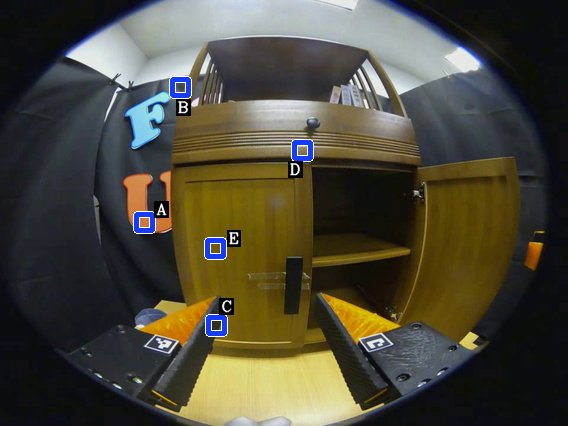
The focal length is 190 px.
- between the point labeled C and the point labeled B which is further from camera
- The point labeled B.
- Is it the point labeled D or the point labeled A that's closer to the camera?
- The point labeled D.
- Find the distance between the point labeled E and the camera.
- 235 mm.
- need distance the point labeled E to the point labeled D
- 188 mm.
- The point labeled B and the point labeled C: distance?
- 813 mm.
